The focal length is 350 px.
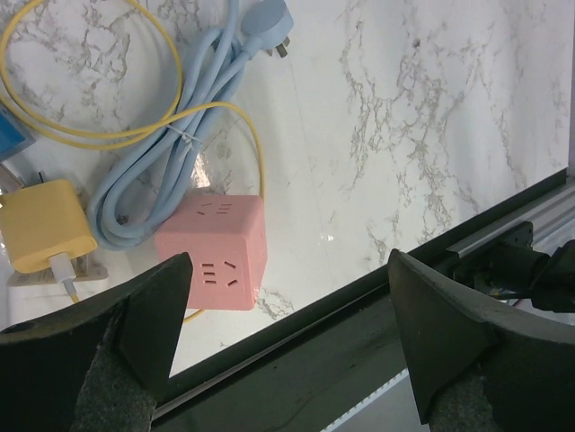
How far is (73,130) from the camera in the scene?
0.696ft

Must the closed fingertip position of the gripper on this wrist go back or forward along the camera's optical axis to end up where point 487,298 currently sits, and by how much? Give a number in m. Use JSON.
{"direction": "back", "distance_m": 0.054}

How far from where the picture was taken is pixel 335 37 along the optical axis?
12.63 inches

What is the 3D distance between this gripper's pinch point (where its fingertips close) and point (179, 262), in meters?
0.044

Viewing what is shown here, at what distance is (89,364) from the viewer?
7.5 cm

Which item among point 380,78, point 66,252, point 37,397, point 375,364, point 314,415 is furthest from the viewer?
point 375,364

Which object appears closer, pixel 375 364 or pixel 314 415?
pixel 314 415

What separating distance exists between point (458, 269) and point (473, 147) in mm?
161

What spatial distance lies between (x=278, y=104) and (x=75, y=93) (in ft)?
0.495

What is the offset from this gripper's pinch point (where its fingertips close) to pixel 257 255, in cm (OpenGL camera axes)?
(-2.2, -0.7, -8.8)

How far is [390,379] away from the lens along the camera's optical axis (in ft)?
1.436

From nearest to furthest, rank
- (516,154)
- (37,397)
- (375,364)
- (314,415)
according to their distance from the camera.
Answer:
(37,397) → (314,415) → (375,364) → (516,154)

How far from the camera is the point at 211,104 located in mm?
226

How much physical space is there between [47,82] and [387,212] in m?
0.323

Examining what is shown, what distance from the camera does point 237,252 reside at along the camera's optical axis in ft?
0.695

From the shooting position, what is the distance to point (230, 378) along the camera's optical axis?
328 mm

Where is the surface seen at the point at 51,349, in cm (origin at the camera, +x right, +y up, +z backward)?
(-4.4, -2.4, -6.4)

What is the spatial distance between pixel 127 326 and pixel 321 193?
264 millimetres

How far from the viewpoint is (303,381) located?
1.200 feet

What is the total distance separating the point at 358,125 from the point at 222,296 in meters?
0.219

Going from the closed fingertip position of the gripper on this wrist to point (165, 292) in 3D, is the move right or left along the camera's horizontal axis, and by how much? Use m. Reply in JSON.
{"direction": "left", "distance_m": 0.042}

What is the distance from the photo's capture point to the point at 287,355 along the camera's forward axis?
13.83 inches

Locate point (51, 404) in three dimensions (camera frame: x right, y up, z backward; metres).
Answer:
(-0.045, -0.035, -0.065)

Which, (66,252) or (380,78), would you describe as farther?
(380,78)

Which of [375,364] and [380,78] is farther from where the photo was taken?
[375,364]

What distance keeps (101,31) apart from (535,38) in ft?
1.787

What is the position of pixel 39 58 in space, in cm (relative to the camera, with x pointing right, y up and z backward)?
(-15.7, 9.9, -21.6)
